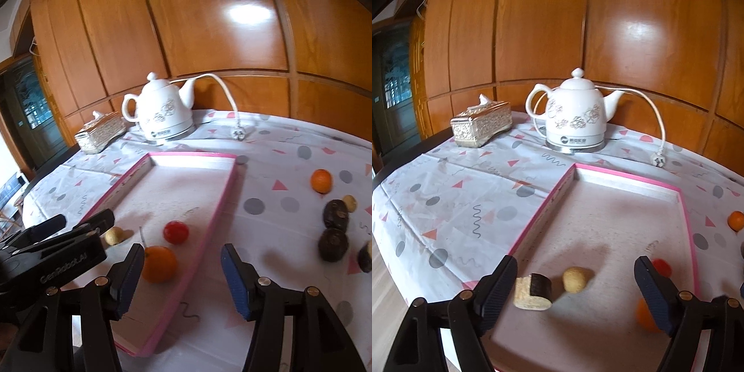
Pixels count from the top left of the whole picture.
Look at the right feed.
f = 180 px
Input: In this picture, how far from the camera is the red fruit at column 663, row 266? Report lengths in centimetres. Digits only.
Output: 16.9
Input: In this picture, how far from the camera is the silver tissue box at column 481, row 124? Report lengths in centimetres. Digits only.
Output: 42.2
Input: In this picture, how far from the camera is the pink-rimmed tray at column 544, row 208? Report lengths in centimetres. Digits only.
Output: 22.8
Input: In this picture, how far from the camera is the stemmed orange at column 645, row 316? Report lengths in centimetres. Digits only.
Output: 13.2
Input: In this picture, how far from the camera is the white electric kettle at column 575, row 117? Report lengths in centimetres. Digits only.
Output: 35.7
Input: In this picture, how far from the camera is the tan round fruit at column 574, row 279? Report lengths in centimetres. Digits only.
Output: 15.6
